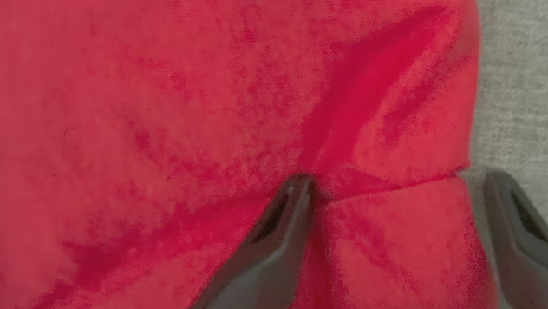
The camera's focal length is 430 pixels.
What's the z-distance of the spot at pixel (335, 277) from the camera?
10.0 cm

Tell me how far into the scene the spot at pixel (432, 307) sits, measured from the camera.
9.1 cm

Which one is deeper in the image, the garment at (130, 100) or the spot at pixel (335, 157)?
the garment at (130, 100)

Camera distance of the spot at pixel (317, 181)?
10.8 cm

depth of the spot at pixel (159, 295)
12.0 cm

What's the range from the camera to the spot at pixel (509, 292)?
7.9 cm

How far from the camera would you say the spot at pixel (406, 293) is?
9.3 cm

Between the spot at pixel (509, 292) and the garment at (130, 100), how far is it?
10.9 cm

